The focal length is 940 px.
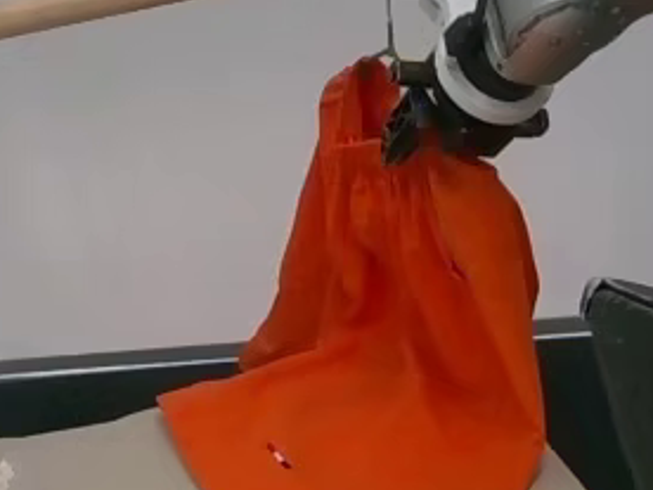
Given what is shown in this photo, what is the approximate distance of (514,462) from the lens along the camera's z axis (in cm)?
55.0

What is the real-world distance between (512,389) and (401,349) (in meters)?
0.105

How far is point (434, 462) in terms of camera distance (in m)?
0.564

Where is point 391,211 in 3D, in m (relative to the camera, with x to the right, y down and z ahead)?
(0.041, -0.022, 0.623)

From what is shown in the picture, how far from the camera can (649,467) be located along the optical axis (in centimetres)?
10.0

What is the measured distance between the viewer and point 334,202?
65.3 cm

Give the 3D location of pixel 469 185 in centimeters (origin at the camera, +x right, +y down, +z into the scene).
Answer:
(8.4, -3.6, 58.3)

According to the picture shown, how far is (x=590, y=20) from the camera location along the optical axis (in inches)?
17.89

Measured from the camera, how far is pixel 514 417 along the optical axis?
583mm

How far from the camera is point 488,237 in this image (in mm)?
581

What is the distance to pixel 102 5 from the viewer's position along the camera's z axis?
2.250 feet

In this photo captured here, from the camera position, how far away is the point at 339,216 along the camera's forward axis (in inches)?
25.80

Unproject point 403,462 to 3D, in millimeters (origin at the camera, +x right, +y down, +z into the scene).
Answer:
(45, 130, 570)
